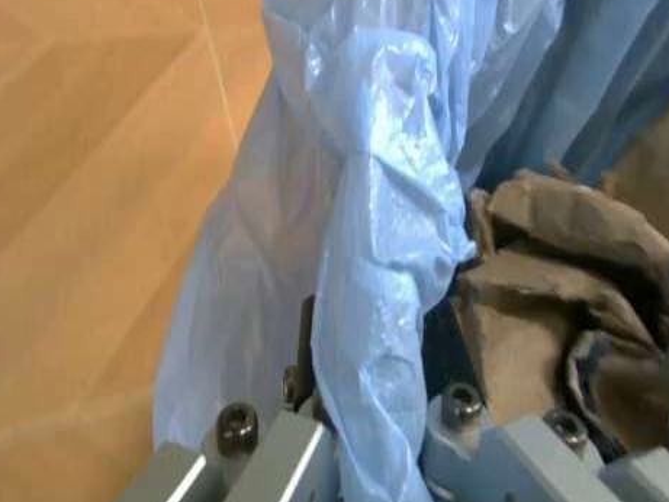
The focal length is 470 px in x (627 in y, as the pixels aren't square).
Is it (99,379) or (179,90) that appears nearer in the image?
(99,379)

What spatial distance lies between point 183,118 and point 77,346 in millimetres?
263

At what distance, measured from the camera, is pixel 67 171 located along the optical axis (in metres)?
0.544

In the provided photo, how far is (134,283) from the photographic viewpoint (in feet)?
1.631

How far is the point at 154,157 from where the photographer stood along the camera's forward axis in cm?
58.0

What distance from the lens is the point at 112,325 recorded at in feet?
1.546

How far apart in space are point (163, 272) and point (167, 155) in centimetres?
13.0

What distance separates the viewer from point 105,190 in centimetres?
54.4

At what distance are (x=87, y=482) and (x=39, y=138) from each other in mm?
326

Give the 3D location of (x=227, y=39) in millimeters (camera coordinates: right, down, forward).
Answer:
(-158, -233, 706)

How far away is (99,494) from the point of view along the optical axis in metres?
0.399

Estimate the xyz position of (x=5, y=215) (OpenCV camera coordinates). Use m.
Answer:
(-0.355, -0.029, 0.504)

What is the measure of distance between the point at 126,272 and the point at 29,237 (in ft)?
0.350

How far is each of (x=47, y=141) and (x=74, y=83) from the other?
82 millimetres

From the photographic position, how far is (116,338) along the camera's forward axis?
467 millimetres

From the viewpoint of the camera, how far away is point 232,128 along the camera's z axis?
627mm

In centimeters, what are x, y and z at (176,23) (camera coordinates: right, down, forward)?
(-23.2, -25.0, 70.1)

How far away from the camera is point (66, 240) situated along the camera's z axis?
19.88 inches

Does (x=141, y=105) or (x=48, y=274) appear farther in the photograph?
(x=141, y=105)

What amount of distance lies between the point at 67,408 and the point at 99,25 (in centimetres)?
42.9
